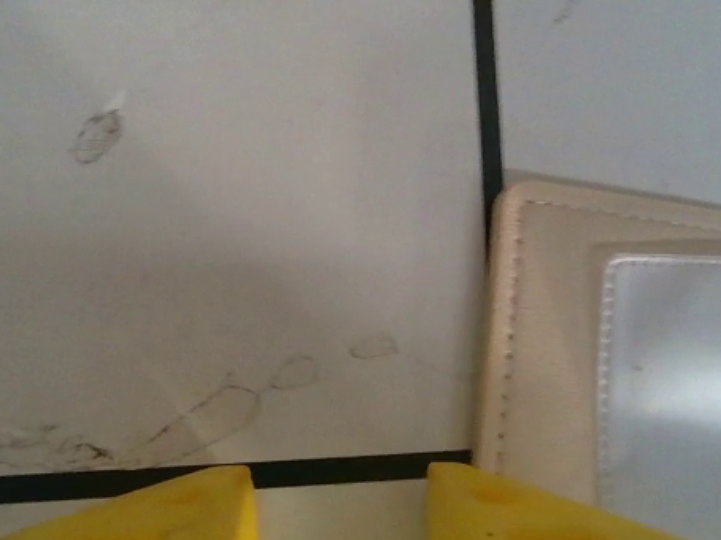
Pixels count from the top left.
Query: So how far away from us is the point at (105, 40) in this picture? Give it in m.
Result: 0.094
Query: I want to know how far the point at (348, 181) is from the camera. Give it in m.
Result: 0.099
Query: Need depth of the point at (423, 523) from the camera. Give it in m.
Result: 0.097
